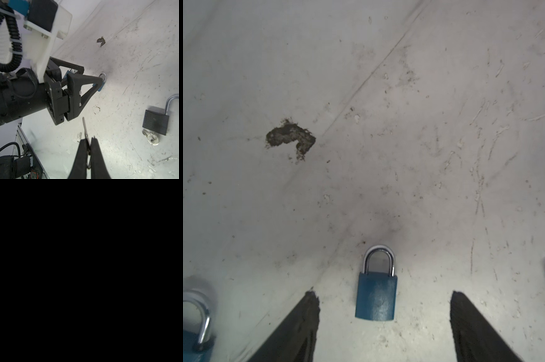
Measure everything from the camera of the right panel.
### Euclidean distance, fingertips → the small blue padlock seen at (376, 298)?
3.9cm in a straight line.

